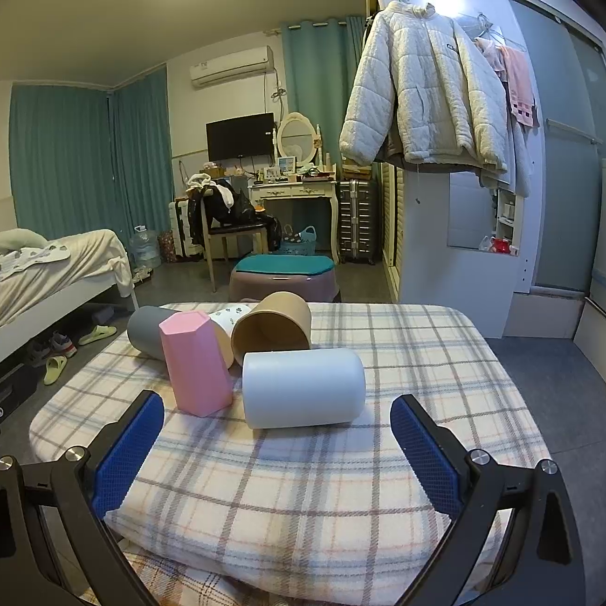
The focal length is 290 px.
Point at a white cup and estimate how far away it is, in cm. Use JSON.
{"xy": [301, 387], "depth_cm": 22.7}
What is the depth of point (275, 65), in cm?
209.1
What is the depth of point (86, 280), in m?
1.39
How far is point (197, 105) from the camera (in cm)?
248.1
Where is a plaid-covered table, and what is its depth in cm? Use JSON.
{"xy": [278, 490], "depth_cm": 19.6}
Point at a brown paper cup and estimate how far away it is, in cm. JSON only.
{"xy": [274, 327], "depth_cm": 37.4}
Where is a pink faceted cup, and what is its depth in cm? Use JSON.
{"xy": [197, 364], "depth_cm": 25.9}
